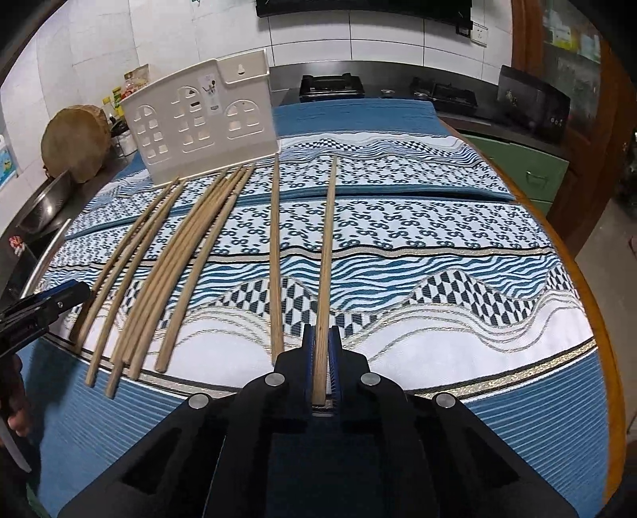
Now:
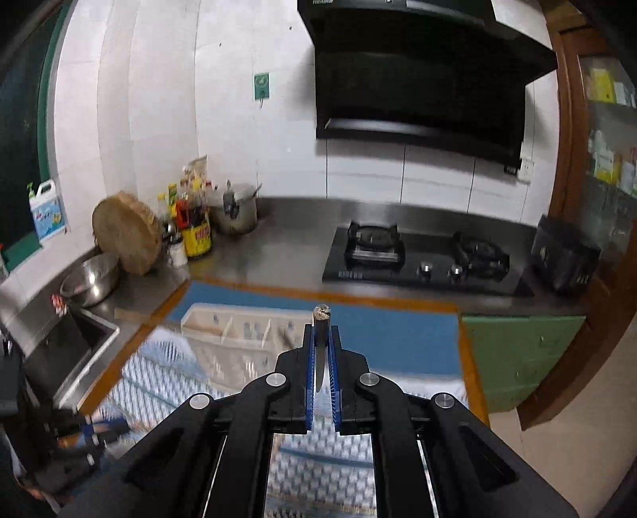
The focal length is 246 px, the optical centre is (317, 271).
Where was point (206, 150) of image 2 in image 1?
[146, 60]
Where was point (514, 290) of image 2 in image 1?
[490, 118]
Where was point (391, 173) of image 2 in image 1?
[339, 36]
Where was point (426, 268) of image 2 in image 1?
[387, 91]
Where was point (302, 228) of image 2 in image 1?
hidden
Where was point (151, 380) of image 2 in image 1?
[92, 220]
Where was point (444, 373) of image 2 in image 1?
[434, 132]
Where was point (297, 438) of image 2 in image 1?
[264, 185]
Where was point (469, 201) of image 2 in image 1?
[424, 57]
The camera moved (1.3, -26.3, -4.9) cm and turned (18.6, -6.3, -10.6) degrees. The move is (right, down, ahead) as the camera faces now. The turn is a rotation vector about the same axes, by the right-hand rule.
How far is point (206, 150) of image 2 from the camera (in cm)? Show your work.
In image 1: (146, 60)
Lens distortion: too large to triangulate
Depth ≈ 102.8 cm
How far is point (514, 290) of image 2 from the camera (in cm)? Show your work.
In image 1: (490, 118)
Lens distortion: too large to triangulate
Depth ≈ 63.6 cm
